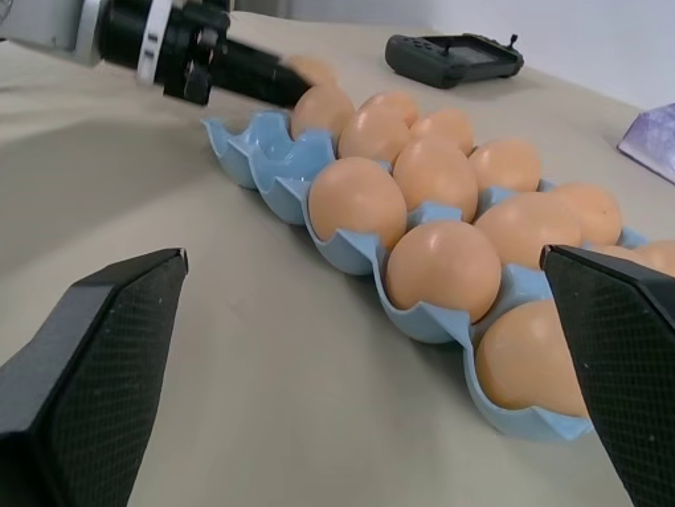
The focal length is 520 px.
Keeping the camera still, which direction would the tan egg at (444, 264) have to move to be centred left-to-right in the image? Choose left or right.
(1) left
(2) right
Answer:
1
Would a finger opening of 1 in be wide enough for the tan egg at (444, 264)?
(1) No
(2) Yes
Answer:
1
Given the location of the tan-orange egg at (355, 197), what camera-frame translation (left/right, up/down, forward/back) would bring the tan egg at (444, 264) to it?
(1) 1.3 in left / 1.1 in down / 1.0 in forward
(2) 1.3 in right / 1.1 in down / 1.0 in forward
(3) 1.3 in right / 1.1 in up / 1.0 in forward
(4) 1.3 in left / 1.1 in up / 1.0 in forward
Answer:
4
